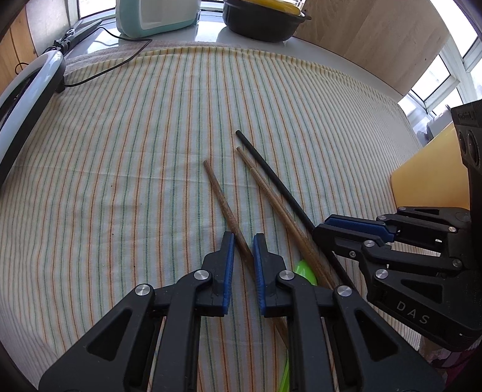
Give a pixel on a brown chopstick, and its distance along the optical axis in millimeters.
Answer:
(221, 199), 135 millimeters

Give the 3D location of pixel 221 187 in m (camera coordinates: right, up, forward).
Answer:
(-0.015, 0.006, 0.138)

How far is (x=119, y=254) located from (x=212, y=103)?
153 millimetres

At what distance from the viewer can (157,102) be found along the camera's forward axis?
0.500ft

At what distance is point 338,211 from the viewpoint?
15.8 centimetres

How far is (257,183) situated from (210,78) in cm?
13.4

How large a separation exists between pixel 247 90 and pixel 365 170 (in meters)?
0.164

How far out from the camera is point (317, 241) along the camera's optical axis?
135mm

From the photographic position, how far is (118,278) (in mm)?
98

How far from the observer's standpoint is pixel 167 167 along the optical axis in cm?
13.4

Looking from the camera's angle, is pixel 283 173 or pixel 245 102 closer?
pixel 283 173

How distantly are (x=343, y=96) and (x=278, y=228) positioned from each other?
0.817 feet

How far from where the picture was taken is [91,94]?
13.8 centimetres

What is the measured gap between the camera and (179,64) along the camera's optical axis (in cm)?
18.1

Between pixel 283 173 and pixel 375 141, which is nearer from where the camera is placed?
pixel 283 173

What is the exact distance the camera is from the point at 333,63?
0.318 m

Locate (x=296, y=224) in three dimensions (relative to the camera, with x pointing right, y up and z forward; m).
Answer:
(0.043, -0.022, 0.140)

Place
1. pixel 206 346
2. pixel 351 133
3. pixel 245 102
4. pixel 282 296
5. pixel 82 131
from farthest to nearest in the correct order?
pixel 351 133
pixel 245 102
pixel 82 131
pixel 206 346
pixel 282 296
